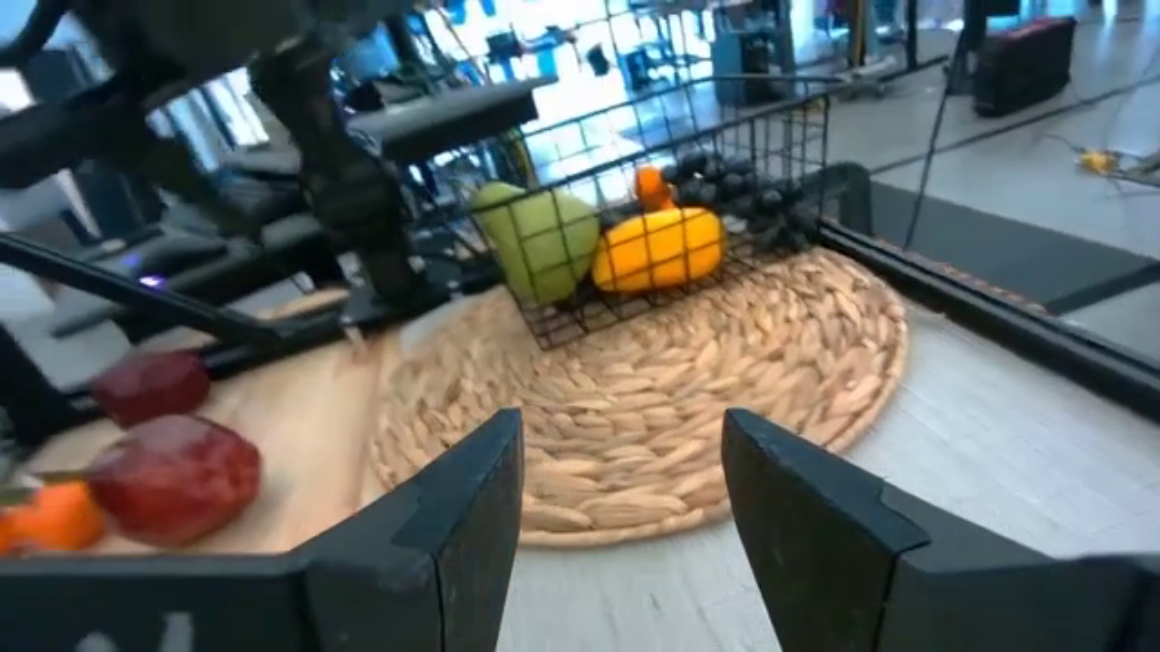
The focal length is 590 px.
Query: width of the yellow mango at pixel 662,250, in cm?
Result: 5.5 cm
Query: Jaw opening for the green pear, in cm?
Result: 7.1 cm
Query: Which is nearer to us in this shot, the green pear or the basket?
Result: the green pear
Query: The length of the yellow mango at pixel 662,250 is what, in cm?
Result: 9.9 cm
